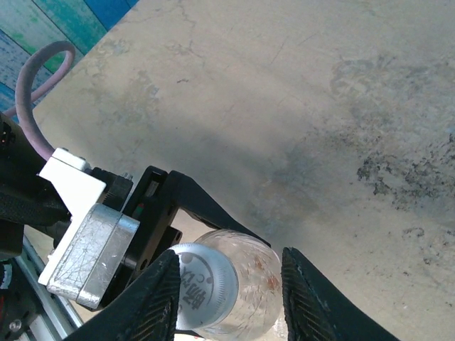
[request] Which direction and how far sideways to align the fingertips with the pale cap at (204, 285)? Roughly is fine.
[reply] Left 0.01 m
